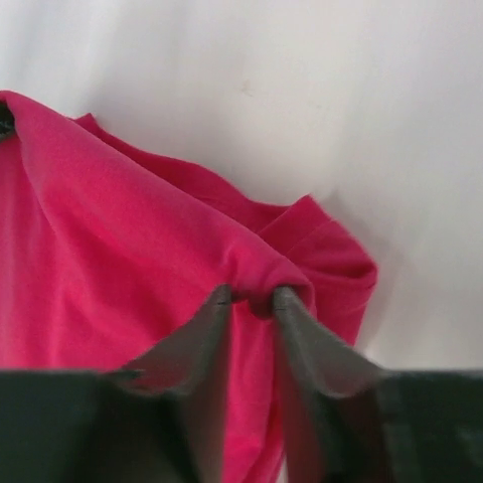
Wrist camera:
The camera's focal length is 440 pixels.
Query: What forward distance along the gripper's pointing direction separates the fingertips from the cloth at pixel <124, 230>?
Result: Roughly 3.9 centimeters.
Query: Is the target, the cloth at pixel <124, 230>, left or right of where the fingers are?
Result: Left.
